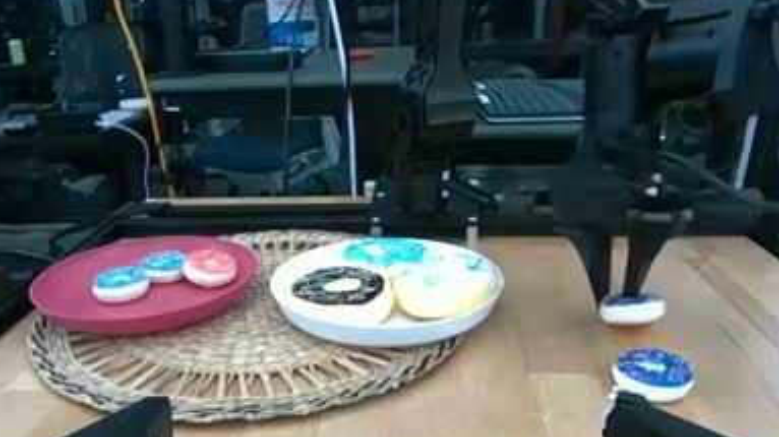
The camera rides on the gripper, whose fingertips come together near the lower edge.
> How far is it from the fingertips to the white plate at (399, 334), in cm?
About 37.5 cm from the white plate at (399, 334).
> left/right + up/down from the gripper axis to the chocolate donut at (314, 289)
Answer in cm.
Move 2.6 cm left and 10.8 cm down.
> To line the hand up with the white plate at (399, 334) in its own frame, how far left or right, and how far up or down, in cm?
Go 3.8 cm right and 12.3 cm down.
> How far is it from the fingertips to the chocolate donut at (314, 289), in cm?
About 42.5 cm from the chocolate donut at (314, 289).
